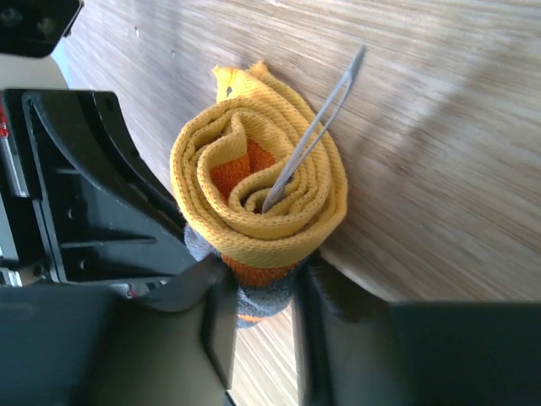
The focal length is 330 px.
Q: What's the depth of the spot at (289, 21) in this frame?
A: Estimated at 12.6 centimeters.
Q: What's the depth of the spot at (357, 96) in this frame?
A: Estimated at 11.0 centimeters.
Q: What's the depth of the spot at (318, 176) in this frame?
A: Estimated at 11.3 centimeters.
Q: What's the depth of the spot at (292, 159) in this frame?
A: Estimated at 11.1 centimeters.
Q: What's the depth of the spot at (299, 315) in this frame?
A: Estimated at 11.0 centimeters.
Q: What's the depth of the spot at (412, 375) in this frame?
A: Estimated at 3.1 centimeters.
